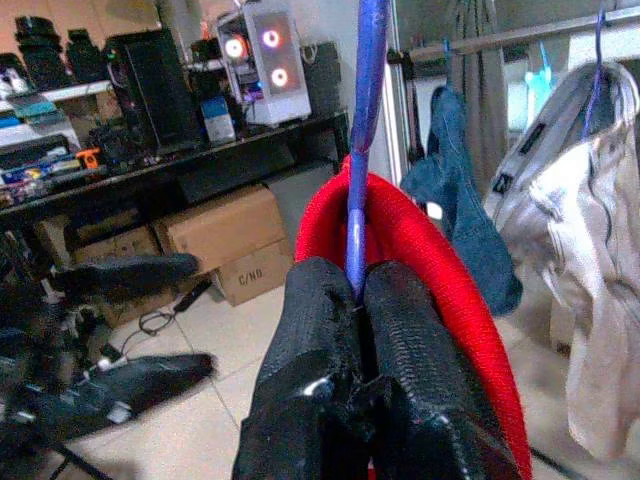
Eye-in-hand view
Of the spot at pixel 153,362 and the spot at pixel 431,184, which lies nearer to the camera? spot at pixel 153,362
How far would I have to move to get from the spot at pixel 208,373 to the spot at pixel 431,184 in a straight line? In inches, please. 21.3
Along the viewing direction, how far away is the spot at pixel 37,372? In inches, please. 7.1
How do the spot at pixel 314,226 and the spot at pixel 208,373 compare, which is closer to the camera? spot at pixel 314,226
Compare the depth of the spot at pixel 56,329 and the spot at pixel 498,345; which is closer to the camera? spot at pixel 498,345
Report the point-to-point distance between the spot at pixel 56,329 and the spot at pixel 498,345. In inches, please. 8.4
